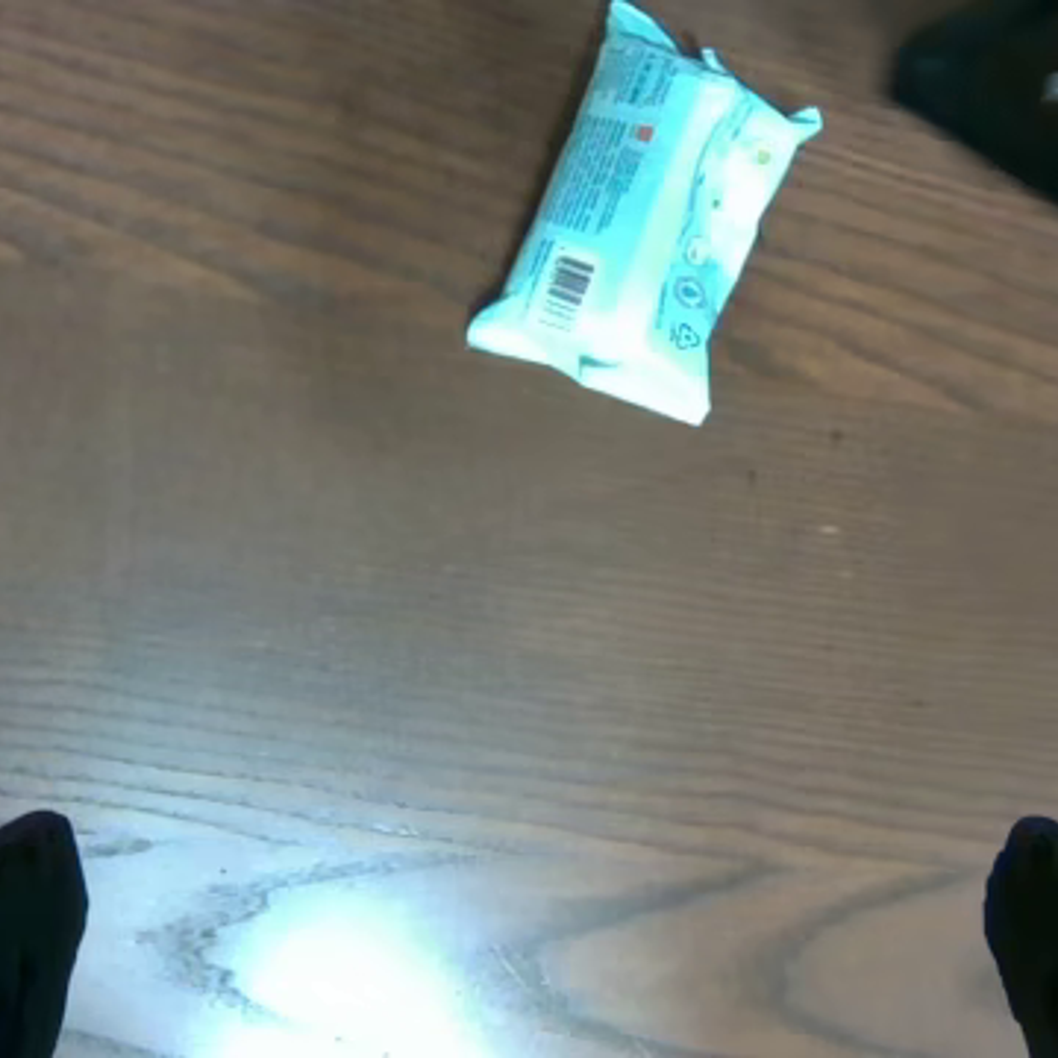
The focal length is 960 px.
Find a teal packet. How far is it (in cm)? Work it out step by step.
Location: (603, 310)
Endpoints: (582, 384), (721, 66)
Apparent size = √((721 − 582)² + (384 − 66)²) = 347 px
Physical size ≈ 11.6 cm
Distance = focal length × physical size / apparent size = 960 × 11.6 / 347 = 32.1 cm
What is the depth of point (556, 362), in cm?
32.5
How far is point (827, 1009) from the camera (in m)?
0.360
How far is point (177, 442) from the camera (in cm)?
31.3
